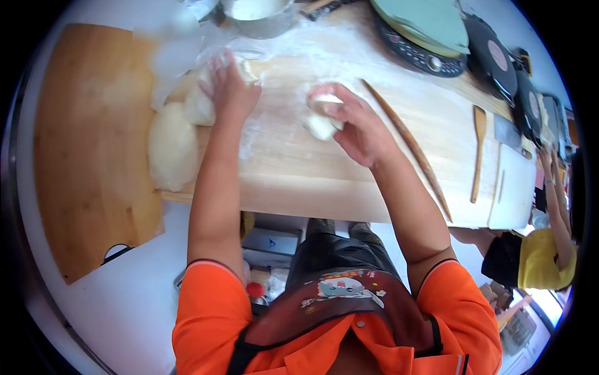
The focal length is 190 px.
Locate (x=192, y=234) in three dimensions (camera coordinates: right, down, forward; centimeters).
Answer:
(-16.3, 6.2, 28.2)

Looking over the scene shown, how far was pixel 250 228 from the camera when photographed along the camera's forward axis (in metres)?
1.070

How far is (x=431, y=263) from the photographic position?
0.806 feet

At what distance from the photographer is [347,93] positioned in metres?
0.222

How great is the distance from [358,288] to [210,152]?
336 millimetres

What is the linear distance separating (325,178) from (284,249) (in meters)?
0.880

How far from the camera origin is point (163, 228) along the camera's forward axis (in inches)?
19.55

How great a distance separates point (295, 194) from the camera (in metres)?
0.443

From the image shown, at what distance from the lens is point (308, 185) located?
43.9 centimetres

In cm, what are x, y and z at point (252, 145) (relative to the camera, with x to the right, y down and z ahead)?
(-8.9, -11.7, 42.1)

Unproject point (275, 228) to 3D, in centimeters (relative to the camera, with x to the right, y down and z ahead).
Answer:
(-10.9, 21.9, 129.8)

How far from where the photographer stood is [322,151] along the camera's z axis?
414mm

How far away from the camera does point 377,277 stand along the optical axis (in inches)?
11.18

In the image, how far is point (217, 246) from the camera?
0.926 ft
